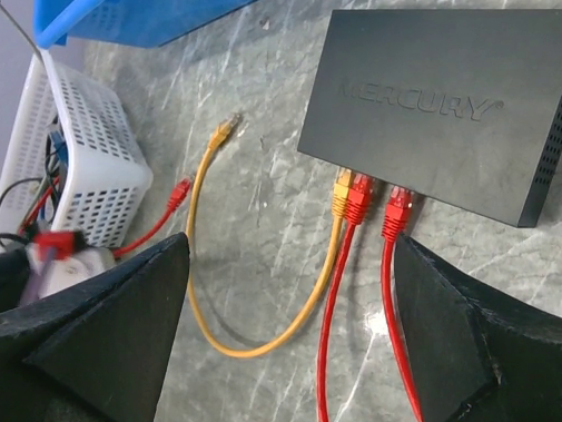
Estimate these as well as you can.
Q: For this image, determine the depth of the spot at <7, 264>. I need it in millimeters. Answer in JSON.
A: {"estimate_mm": 352}
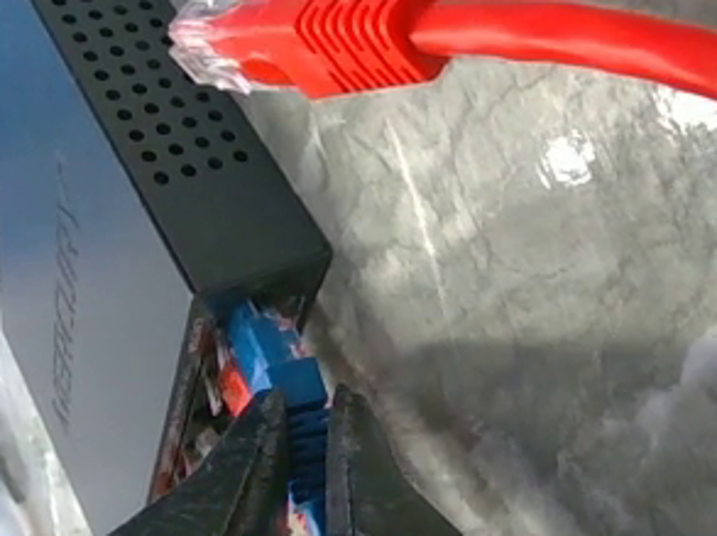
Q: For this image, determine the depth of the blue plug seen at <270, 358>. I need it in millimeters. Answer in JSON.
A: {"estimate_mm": 146}
